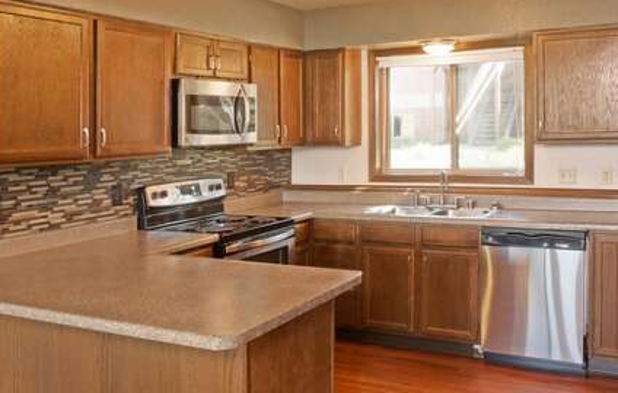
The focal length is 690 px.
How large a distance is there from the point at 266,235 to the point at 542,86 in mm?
1978

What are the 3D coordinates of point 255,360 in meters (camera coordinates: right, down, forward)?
(-0.17, 0.53, 2.24)

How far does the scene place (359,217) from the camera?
4.60 meters

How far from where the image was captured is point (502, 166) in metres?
4.87

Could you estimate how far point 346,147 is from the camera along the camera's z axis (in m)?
5.28

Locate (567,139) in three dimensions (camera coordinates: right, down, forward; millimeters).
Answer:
(1621, -361, 4285)

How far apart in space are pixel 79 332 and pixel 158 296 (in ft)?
1.16

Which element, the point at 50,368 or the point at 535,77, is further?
the point at 535,77

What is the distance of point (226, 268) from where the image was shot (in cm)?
287

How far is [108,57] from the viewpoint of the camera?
3.42 meters

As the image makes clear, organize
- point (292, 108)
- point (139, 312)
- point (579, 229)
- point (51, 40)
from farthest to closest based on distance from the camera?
point (292, 108) → point (579, 229) → point (51, 40) → point (139, 312)

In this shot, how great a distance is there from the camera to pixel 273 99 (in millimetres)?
4830

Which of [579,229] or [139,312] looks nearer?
[139,312]

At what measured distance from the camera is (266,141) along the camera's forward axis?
4.81 m

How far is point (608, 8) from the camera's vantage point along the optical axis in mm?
4136

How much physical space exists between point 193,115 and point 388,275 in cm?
165

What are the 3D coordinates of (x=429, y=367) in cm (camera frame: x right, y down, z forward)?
(72, 103, 415)

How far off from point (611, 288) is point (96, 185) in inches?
115

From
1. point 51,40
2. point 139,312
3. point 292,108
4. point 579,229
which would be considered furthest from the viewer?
point 292,108

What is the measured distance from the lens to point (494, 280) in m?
4.16

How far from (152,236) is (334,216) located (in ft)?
4.48

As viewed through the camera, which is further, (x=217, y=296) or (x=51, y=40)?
(x=51, y=40)

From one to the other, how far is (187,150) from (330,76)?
1.31m
